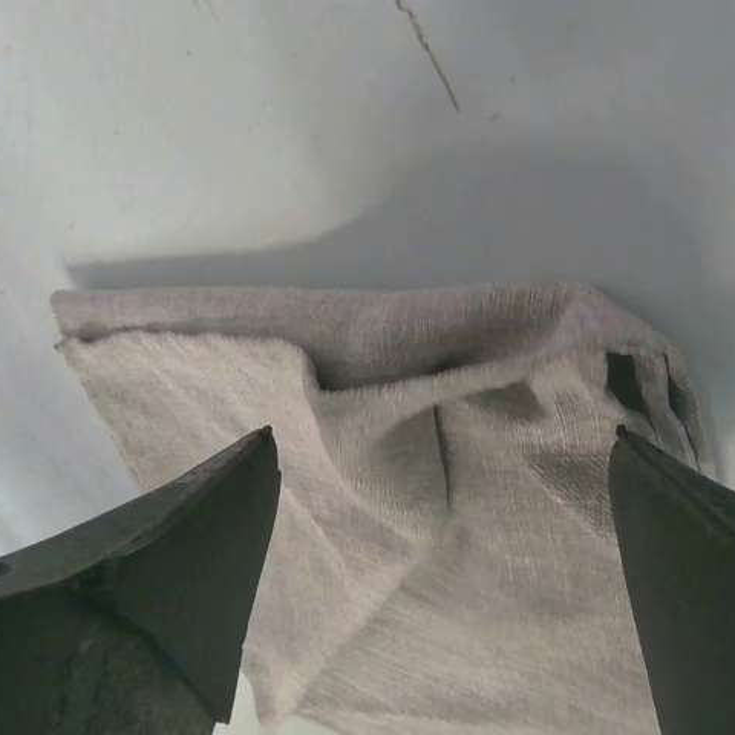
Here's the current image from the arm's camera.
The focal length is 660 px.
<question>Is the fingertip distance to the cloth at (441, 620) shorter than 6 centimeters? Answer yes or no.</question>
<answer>No</answer>
